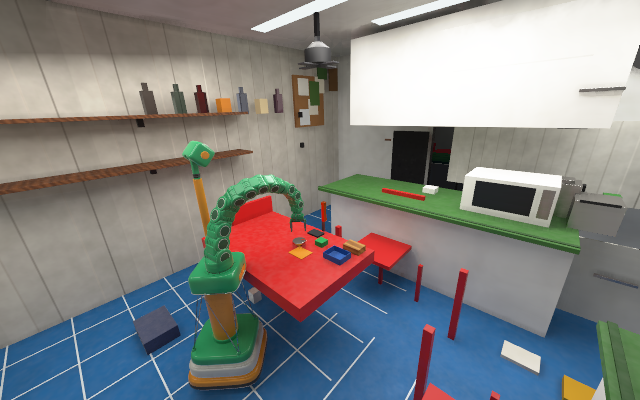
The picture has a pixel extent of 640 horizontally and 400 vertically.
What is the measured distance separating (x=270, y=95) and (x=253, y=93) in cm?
27.4

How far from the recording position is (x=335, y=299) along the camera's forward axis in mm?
2490

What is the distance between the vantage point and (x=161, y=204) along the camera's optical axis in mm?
2745

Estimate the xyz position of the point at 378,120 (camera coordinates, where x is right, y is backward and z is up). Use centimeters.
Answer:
(68.8, -291.1, 93.5)

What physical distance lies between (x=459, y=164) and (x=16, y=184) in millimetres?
4149

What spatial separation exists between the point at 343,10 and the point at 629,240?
3697 millimetres

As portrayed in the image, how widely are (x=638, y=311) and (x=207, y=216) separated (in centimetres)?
320.9

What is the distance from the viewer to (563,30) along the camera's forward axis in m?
1.764

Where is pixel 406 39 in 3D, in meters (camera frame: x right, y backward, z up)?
(0.863, -2.471, 1.602)

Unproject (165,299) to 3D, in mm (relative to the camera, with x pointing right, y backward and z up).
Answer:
(-1608, -2576, -1035)

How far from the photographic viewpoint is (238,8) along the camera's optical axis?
2.152 m

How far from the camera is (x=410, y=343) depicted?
1.997 m

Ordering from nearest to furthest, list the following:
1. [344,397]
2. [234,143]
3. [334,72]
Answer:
[344,397] → [234,143] → [334,72]

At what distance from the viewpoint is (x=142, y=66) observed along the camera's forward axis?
7.805ft

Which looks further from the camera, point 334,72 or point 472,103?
point 334,72

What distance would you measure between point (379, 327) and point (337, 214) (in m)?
1.431

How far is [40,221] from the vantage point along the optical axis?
2096mm

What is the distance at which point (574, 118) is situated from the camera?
6.049 feet

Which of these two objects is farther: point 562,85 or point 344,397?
point 562,85

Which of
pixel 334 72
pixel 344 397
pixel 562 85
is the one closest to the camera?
pixel 344 397

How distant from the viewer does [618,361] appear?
0.905m

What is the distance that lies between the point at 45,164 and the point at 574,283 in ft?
14.754

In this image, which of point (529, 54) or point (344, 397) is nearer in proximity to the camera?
point (344, 397)
